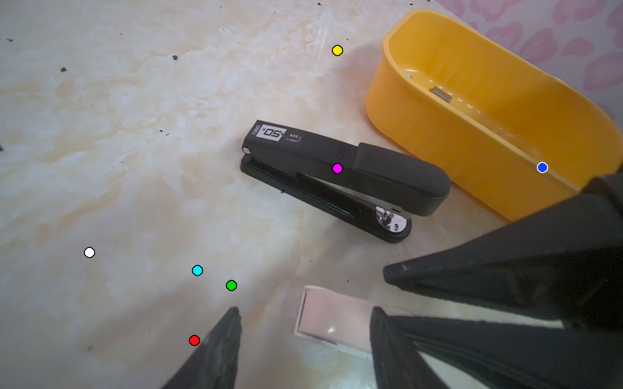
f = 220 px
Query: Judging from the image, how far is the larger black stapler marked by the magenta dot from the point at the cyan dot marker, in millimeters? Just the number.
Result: 113
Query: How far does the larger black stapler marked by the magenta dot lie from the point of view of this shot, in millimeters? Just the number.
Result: 150
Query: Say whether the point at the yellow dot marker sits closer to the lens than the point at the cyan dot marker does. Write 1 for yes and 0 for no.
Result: 0
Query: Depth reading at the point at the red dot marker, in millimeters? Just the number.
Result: 127
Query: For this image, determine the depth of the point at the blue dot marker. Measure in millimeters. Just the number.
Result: 171
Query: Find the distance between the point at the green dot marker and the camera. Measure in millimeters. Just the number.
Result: 144
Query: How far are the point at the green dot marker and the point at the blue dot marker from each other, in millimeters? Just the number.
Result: 240
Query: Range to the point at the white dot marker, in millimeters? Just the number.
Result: 132
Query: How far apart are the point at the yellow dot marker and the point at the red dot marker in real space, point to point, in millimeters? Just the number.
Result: 332
